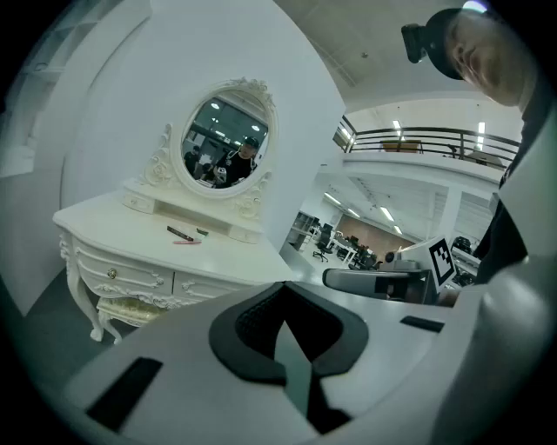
What's the distance to the pencil at x=185, y=242 from the camera position? No need to be exact.
43 cm
In terms of depth, which comes first from the camera: point x=184, y=282 or point x=332, y=212?
point x=184, y=282
Order point x=315, y=119 and point x=393, y=236 by distance to the camera: which is closest?
point x=315, y=119
Does point x=387, y=177 lie farther from the camera than point x=276, y=192?
yep
What distance separates point x=377, y=189 from the camera? No need to be exact.
315 cm
